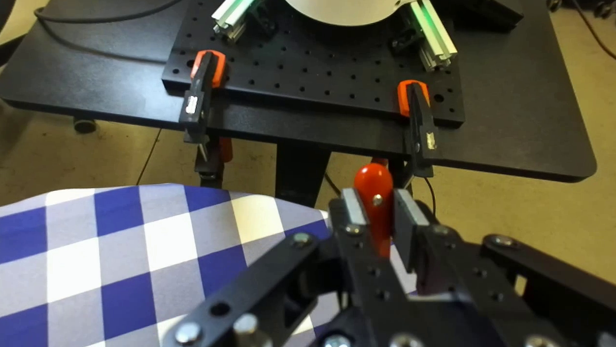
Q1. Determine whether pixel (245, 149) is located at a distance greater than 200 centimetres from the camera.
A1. no

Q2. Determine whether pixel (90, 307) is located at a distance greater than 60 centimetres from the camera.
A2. no

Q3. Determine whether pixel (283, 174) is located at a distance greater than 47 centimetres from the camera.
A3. yes

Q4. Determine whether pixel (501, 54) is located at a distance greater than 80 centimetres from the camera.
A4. no

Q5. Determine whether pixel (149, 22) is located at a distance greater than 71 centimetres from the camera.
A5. no

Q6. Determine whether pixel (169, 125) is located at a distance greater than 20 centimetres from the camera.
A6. yes

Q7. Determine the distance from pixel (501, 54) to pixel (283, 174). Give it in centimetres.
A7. Pixel (501, 54) and pixel (283, 174) sit about 35.3 centimetres from each other.

